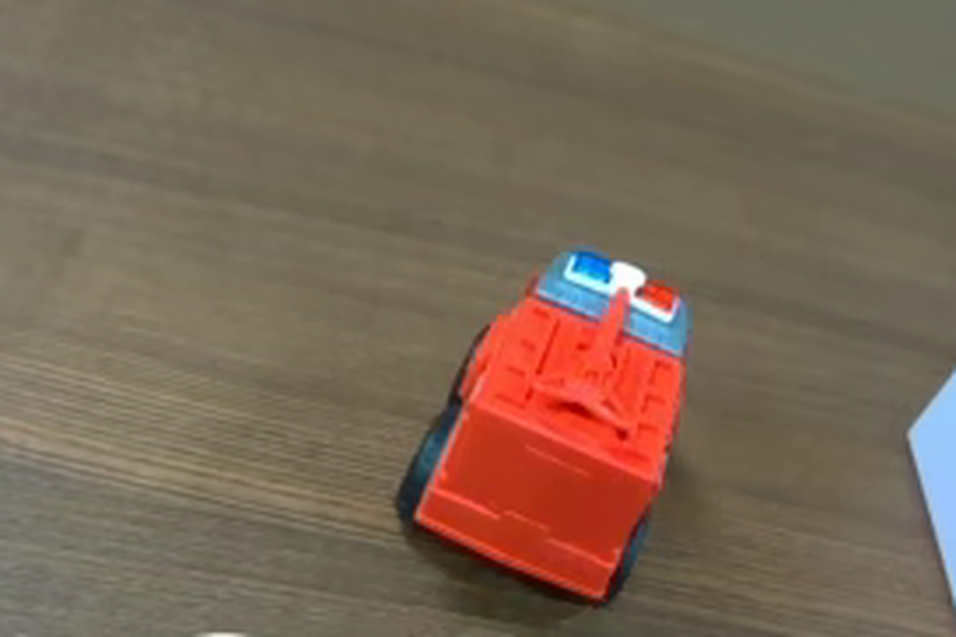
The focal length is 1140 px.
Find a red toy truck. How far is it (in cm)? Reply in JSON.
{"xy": [530, 484], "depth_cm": 26.3}
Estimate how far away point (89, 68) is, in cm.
43.6
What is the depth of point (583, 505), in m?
0.263
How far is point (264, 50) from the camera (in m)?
0.483
